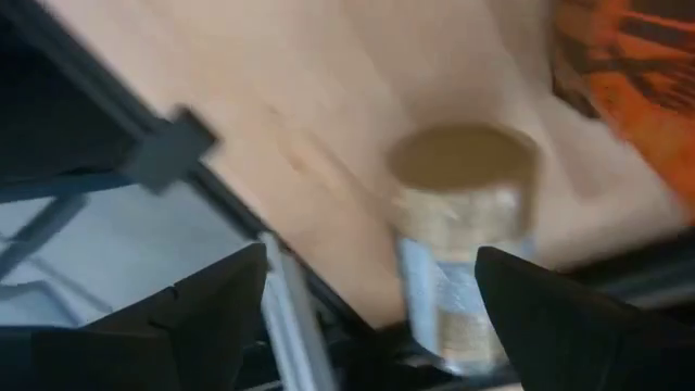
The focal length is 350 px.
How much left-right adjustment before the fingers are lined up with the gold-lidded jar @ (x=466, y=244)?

right by 3.5 centimeters

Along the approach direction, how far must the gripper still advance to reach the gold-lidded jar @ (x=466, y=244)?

2.1 centimeters

